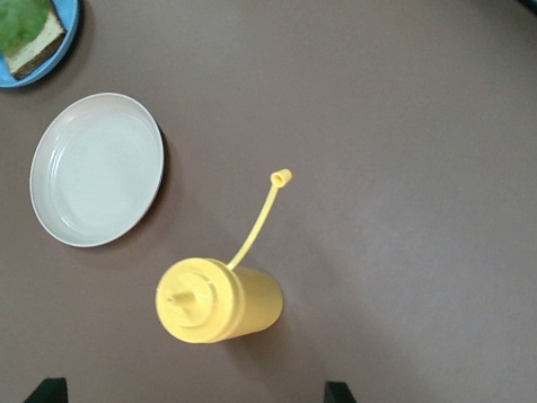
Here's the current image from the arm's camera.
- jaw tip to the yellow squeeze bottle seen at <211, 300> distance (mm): 139
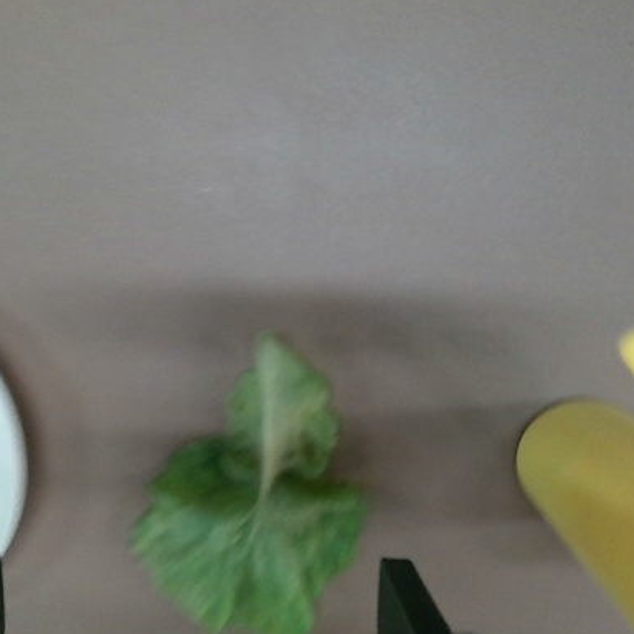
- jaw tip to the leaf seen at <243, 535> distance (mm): 173
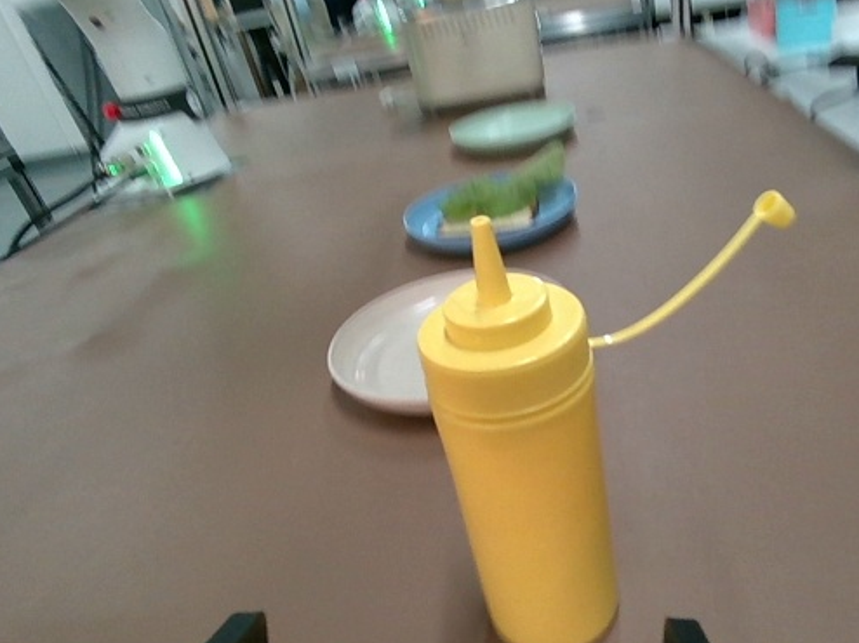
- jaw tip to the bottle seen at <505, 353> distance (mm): 90
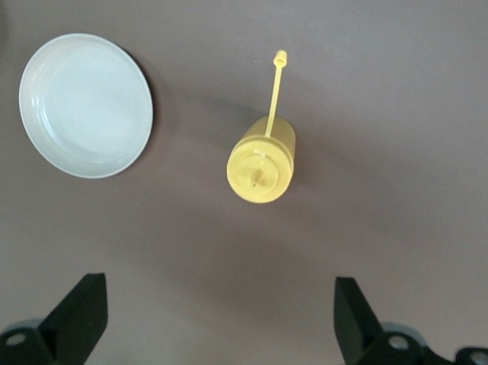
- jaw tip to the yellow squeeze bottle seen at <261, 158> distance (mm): 196
